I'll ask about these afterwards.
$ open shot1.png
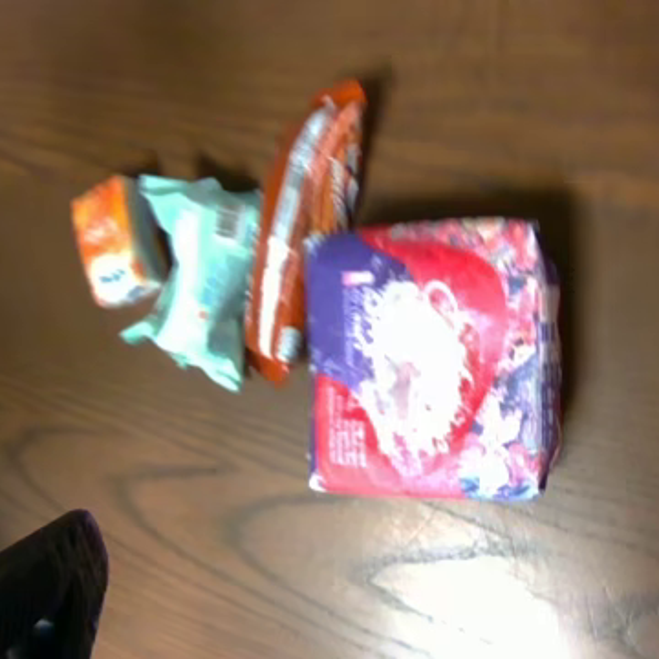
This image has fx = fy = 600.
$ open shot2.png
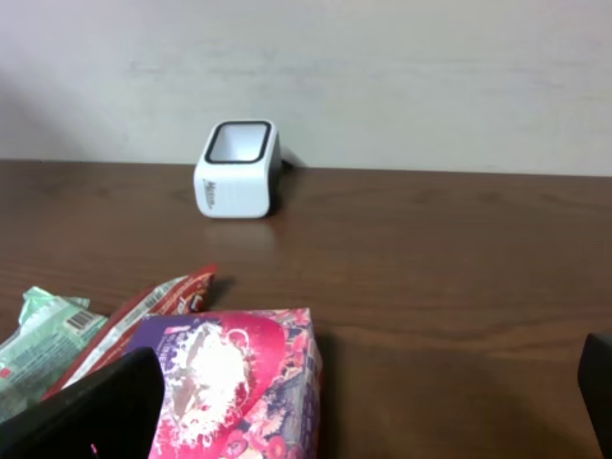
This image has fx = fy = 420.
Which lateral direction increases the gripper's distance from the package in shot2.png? Right.
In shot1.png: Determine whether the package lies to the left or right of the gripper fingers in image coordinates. Right.
